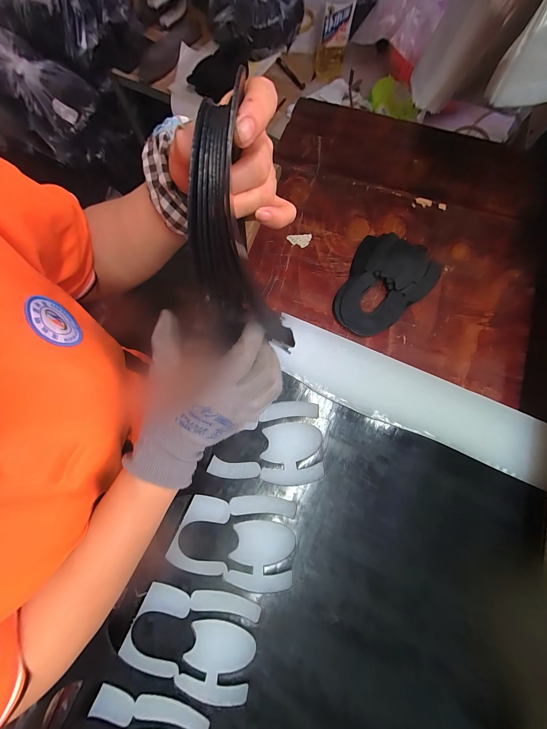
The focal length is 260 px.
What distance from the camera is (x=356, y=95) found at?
2.553 feet

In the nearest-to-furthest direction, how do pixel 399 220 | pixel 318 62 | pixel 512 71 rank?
pixel 512 71
pixel 399 220
pixel 318 62

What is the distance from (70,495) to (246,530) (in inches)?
9.06

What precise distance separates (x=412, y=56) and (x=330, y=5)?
261 mm

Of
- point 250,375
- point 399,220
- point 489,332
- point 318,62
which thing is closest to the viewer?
point 250,375

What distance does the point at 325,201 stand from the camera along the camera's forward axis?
19.93 inches

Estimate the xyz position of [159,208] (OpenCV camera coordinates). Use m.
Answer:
(-0.100, -0.135, 0.219)

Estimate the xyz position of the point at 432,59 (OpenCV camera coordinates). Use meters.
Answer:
(0.301, -0.586, 0.496)

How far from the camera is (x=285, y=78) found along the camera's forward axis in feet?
2.82

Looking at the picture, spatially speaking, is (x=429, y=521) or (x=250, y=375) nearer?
(x=250, y=375)

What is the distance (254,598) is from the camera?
13.53 inches

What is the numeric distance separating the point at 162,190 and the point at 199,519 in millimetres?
384

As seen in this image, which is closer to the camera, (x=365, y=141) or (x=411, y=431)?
(x=411, y=431)

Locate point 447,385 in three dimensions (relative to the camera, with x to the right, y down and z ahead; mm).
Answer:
(252, 30, 396)

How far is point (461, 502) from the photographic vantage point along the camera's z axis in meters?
0.36

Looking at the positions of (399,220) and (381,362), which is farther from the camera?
(399,220)

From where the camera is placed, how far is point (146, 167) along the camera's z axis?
0.21 meters

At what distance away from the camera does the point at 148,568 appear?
0.35 m

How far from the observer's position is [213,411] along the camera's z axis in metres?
0.20

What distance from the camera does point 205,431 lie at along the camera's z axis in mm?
215

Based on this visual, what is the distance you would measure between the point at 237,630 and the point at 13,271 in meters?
0.45

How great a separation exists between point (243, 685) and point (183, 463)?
0.32m

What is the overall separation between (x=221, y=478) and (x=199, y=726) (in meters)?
0.27
